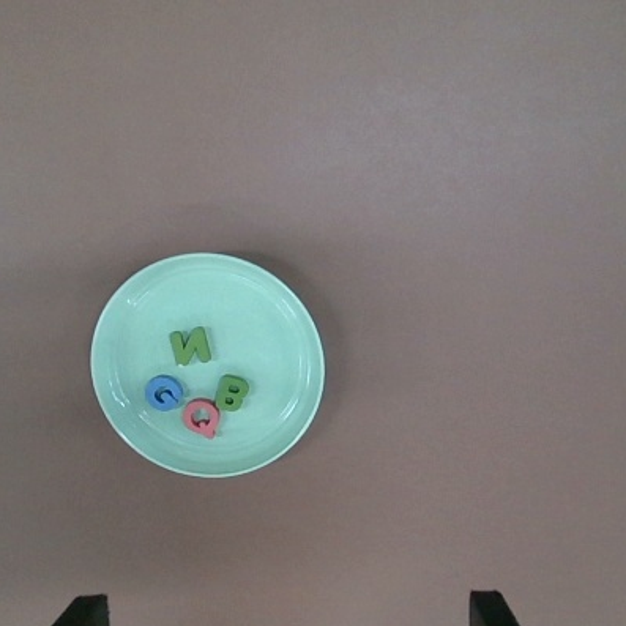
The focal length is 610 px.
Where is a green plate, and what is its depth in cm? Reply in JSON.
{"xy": [265, 342], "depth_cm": 53.4}
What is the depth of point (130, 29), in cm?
46.7
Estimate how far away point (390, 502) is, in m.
0.585
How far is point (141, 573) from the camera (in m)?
0.603
